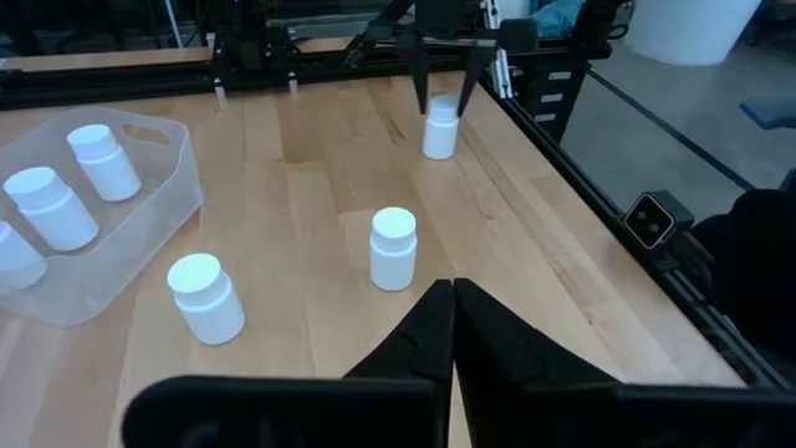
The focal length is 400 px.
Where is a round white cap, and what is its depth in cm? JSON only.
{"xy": [92, 141], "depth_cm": 37.8}
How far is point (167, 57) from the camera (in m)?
0.662
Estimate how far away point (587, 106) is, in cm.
243.9
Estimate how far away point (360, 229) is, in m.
0.417
